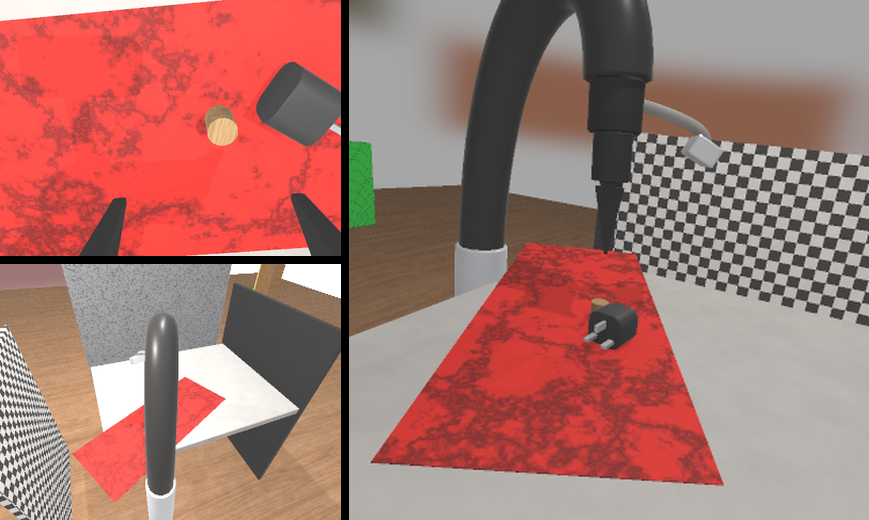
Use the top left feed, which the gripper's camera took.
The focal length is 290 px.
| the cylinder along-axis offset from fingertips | 0.071 m. |
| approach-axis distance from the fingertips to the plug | 0.057 m. |
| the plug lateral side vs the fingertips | Right. |
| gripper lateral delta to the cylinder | Right: 0.014 m. |
